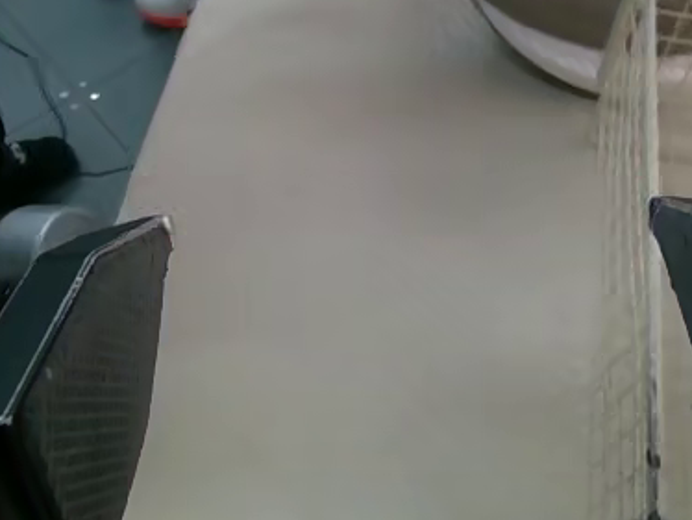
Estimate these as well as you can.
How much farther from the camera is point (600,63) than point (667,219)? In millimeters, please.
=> 217 mm
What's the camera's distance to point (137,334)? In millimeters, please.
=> 91 mm
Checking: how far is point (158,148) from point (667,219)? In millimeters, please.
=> 293 mm
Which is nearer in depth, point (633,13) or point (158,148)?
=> point (633,13)
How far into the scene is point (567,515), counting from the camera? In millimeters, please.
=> 258 mm
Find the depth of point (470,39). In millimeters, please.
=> 380 mm
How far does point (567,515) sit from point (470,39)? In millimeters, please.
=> 242 mm
